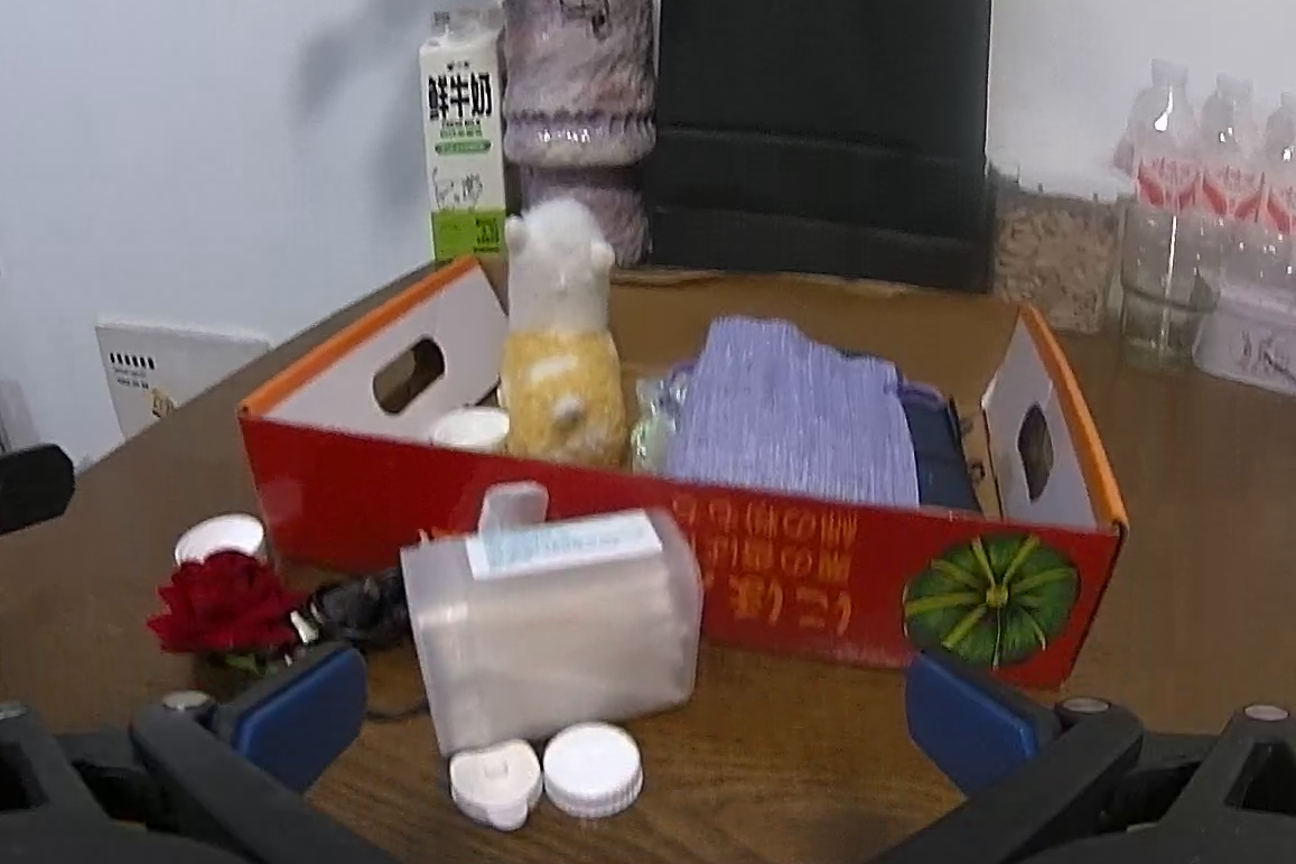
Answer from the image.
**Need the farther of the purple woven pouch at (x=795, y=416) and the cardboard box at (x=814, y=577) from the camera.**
the purple woven pouch

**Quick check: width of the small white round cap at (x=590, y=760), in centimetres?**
about 2.9 centimetres

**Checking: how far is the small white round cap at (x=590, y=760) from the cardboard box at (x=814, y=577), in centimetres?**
about 9.3 centimetres

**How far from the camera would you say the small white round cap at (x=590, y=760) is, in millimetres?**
about 238 millimetres

